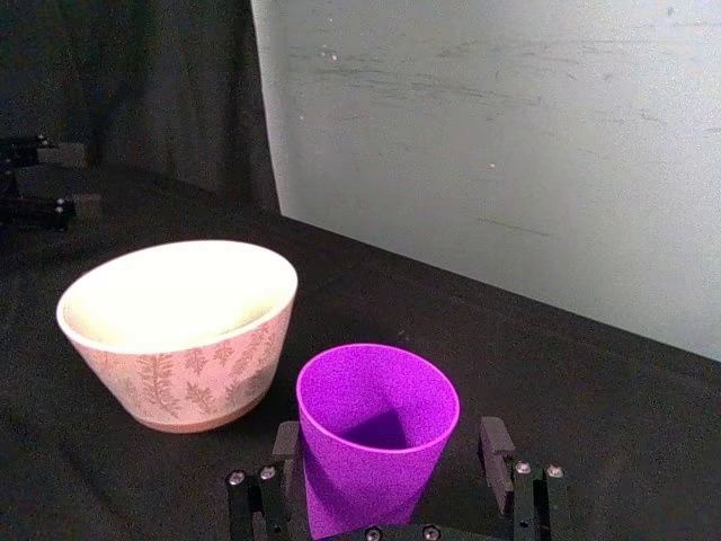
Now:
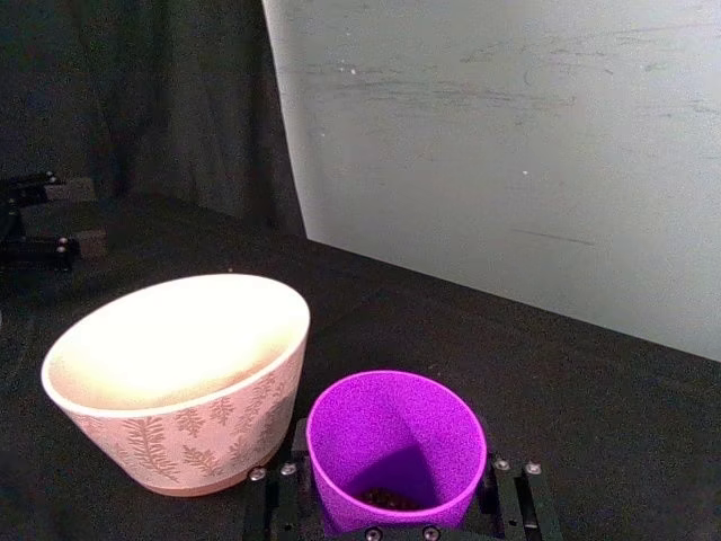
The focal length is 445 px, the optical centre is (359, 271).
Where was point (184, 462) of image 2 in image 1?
[185, 399]
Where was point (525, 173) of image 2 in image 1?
[492, 166]
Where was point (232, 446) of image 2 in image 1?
[228, 387]
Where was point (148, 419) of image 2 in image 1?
[160, 356]
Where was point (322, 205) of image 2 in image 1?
[298, 187]
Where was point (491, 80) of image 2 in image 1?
[466, 76]
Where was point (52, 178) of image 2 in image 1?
[44, 142]
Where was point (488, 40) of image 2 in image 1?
[465, 37]
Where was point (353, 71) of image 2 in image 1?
[334, 57]
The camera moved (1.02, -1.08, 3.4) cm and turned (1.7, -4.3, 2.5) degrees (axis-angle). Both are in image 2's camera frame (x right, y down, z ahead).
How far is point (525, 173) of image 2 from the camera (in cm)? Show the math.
In image 1: (492, 166)
Lens distortion: small
Without the rotation = (492, 166) rotated by (-1.7, 4.3, -2.5) degrees = (524, 171)
Disparity in y = 171 - 173 = -2 px, too small to triangulate
Depth: about 65.4 cm
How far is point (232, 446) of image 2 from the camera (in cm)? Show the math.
In image 1: (228, 387)
Lens distortion: small
Without the rotation = (228, 387) rotated by (-1.7, 4.3, -2.5) degrees = (268, 404)
Disparity in y = 404 - 446 = -42 px
Pixels from centre = 404 - 271 = 133 px
Depth = (focal length * move down - pixels from centre * move ahead) / disparity = (445 * (-1.08) - 133 * 3.4) / (-42) = (-480.6 - 452.2) / (-42) = -932.8 / (-42) = 22.2 cm
